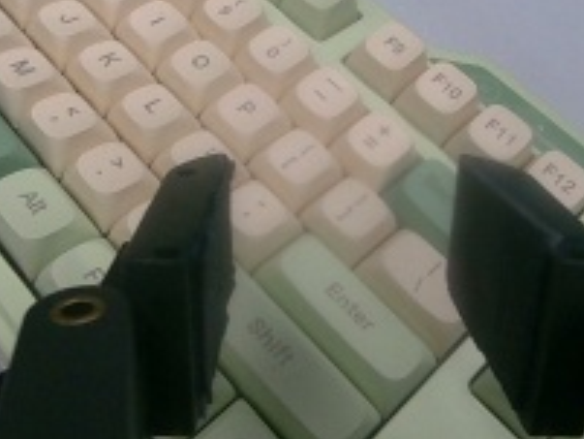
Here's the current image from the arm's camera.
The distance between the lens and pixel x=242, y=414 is 4.8 inches.
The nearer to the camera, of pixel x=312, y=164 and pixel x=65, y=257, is pixel x=65, y=257.
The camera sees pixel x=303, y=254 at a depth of 5.6 inches.
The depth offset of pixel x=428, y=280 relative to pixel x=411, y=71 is -1.2 inches.
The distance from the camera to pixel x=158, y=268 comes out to 2.9 inches.
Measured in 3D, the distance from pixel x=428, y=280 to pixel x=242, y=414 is 2.0 inches.
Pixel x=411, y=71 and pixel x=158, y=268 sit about 4.7 inches from each other.
